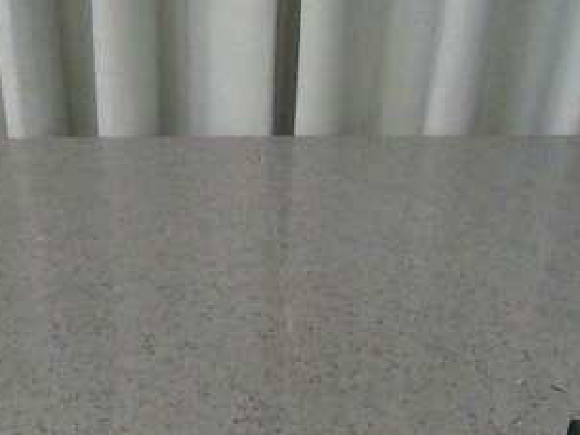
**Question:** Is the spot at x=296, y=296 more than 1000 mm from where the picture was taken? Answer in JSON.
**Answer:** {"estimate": false}

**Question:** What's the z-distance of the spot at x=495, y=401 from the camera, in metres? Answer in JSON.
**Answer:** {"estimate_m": 0.374}

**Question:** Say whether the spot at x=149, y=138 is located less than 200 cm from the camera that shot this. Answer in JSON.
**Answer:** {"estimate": true}

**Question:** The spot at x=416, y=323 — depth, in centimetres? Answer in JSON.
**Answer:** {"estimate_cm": 43.2}

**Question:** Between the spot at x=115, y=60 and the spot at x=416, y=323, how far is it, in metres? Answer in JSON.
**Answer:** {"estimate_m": 0.373}

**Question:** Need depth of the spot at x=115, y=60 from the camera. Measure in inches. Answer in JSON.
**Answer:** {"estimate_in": 26.0}

